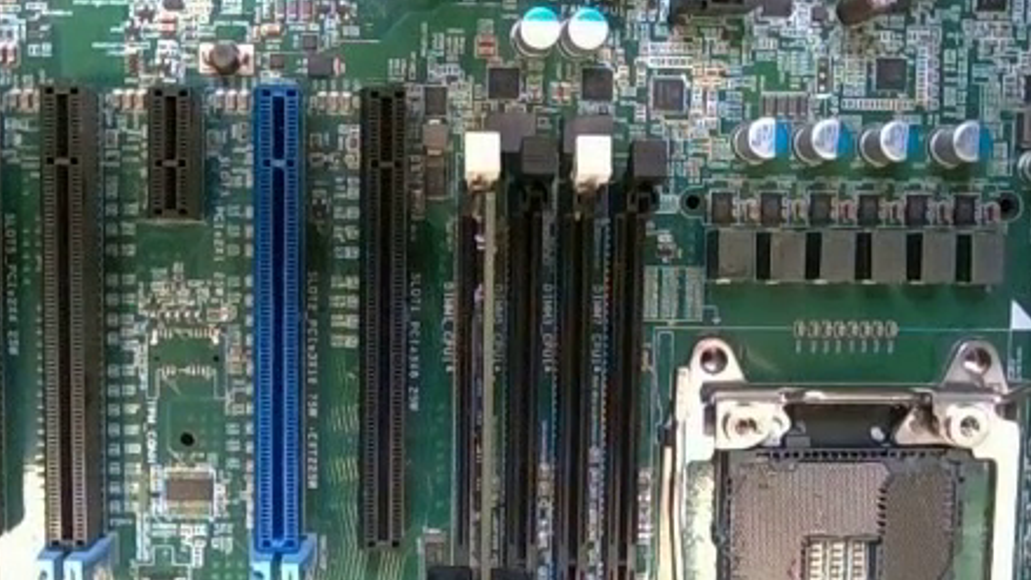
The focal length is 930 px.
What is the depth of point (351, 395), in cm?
18.8
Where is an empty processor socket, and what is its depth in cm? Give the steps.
Position in the image: (834, 564)
Opposite edges: (658, 529), (1017, 538)
Size in pixels = √((1017 − 658)² + (538 − 529)²) = 359 px
Actual size ≈ 7.7 cm
Depth = focal length × actual size / size in pixels = 930 × 7.7 / 359 = 19.9 cm
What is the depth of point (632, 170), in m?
0.170
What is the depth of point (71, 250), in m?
0.179
